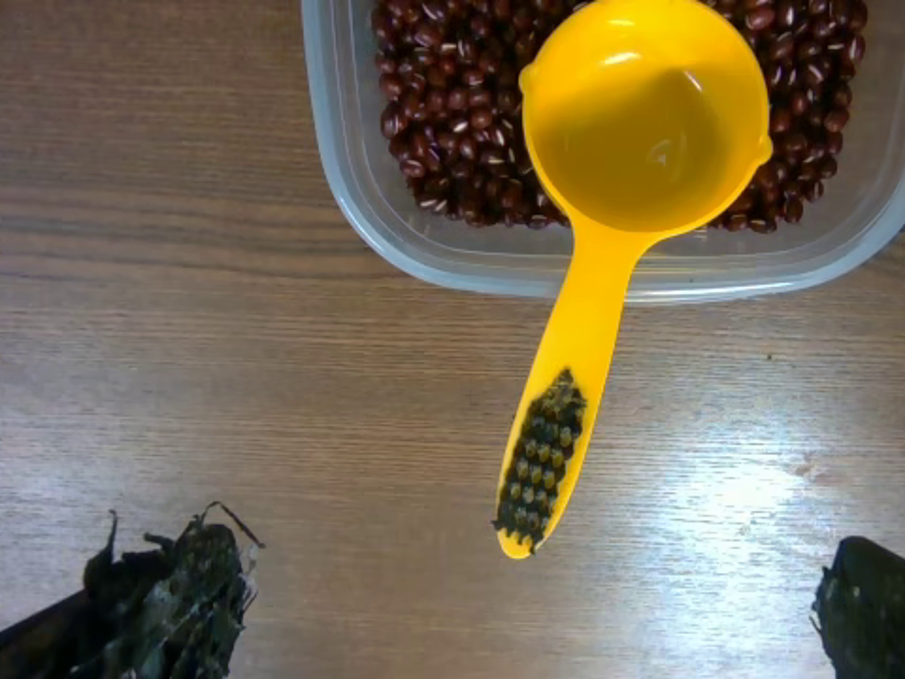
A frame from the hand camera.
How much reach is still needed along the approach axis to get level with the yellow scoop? 10.4 cm
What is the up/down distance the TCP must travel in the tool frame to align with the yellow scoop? 6.4 cm up
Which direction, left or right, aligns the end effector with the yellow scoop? right
